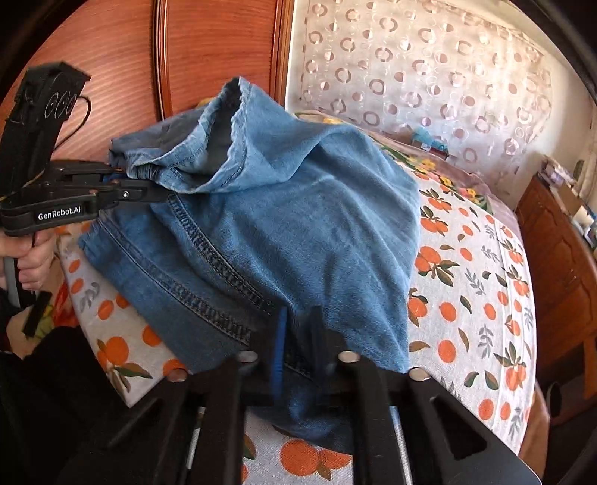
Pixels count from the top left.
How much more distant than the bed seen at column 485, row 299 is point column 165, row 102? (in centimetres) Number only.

37.0

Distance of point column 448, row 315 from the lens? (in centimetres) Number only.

19.3

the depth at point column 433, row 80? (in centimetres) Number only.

114.7

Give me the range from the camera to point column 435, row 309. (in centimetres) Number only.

19.7

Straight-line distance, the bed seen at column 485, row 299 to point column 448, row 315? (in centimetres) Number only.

7.5

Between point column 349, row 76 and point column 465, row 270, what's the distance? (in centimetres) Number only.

193.6

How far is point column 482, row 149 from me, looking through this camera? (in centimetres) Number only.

124.9

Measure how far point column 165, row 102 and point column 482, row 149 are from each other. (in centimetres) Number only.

203.4

